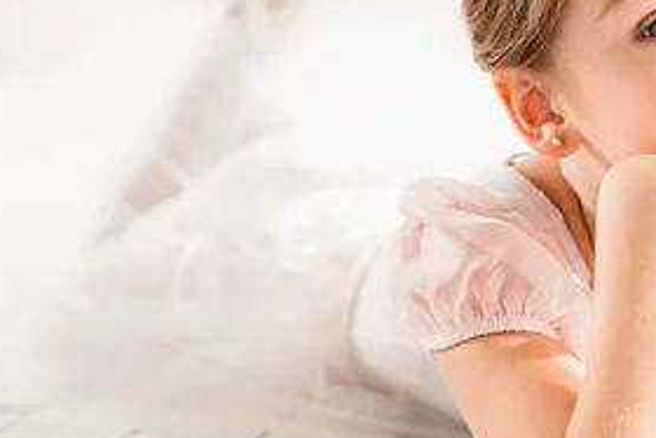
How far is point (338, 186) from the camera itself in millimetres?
1890

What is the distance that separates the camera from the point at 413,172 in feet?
6.49

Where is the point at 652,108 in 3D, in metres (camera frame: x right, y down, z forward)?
(0.19, -0.06, 1.07)

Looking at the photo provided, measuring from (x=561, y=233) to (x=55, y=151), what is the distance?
4.73 ft

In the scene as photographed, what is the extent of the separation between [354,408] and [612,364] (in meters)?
0.55

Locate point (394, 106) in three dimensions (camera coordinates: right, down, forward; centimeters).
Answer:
(9, -15, 238)

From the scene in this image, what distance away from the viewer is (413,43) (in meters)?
2.82

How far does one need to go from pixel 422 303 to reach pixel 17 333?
2.53ft

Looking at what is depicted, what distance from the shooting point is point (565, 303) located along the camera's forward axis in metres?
1.19

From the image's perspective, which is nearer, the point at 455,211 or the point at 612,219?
the point at 612,219

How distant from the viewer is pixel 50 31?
3.33m

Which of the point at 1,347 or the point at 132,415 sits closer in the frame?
the point at 132,415

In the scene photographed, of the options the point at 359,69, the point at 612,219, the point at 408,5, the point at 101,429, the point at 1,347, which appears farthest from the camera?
the point at 408,5

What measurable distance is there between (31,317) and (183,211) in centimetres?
20

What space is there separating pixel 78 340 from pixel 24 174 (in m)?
0.75

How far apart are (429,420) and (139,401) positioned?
262mm

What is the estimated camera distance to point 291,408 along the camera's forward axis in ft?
5.10

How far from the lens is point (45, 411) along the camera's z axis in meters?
1.55

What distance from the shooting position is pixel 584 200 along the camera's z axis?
1.26 metres

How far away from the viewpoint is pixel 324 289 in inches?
66.1

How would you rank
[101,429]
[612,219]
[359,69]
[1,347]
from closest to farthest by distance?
[612,219] → [101,429] → [1,347] → [359,69]

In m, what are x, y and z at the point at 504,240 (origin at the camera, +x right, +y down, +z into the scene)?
(0.11, 0.01, 1.19)

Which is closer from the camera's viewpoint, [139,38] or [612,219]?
[612,219]
